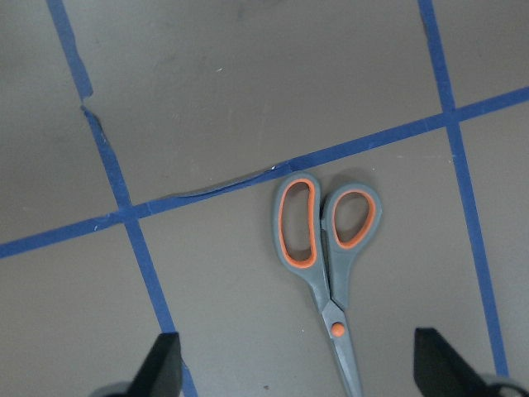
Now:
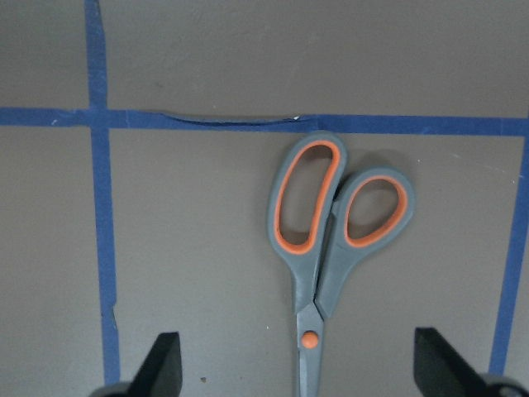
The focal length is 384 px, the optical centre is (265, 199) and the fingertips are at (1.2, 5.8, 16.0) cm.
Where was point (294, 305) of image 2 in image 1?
[317, 306]
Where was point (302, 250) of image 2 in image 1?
[310, 263]
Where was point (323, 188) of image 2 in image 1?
[310, 212]
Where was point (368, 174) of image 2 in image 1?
[339, 192]
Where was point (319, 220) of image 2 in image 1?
[314, 237]
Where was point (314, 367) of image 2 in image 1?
[348, 350]
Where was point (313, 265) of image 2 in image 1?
[322, 272]
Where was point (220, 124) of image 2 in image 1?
[218, 190]
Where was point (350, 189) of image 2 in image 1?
[329, 207]
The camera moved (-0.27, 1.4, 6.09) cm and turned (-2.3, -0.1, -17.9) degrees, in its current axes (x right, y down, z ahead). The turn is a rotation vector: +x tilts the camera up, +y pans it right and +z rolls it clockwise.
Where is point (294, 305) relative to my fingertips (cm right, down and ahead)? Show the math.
Match in image 1: (317, 306)
Lens distortion: small
With the camera's turn undone = (317, 306) rotated by (2.3, 0.1, 17.9) degrees = (284, 301)
Shift in x = 284 - 294 = -10 px
Pixels from centre = 284 - 265 = 19 px
Depth = (focal length · move right - pixels from centre · move ahead) / shift = (384 · (-0.27) - 19 · 6.09) / (-10) = (-103.68 - 115.71) / (-10) = -219.39 / (-10) = 21.9 cm
Right of the camera = (x - centre x) · depth / focal length = (294 - 265) · 21.9 / 384 = 1.7 cm
Down from the camera = (y - centre y) · depth / focal length = (305 - 199) · 21.9 / 384 = 6.0 cm
From the fingertips = (right, down, depth) - fingertips = (1.7, 6.0, 21.9) - (1.2, 5.8, 16.0) = (0.5, 0.2, 5.9) cm
Would the fingertips close on that exact spot? no
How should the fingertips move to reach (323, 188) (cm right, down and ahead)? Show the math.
Match in image 1: (310, 212)
Lens distortion: small
With the camera's turn undone = (310, 212) rotated by (2.3, 0.1, 17.9) degrees = (307, 210)
Shift in y = 210 - 188 = 22 px
Pixels from centre = 210 - 199 = 11 px
Depth = (focal length · move down - pixels from centre · move ahead) / shift = (384 · 1.4 - 11 · 6.09) / 22 = (537.6 - 66.99) / 22 = 470.61 / 22 = 21.4 cm
Right of the camera = (x - centre x) · depth / focal length = (323 - 265) · 21.4 / 384 = 3.2 cm
Down from the camera = (y - centre y) · depth / focal length = (188 - 199) · 21.4 / 384 = -0.6 cm
From the fingertips = (right, down, depth) - fingertips = (3.2, -0.6, 21.4) - (1.2, 5.8, 16.0) = (2.0, -6.4, 5.4) cm
Would the fingertips close on that exact spot? no
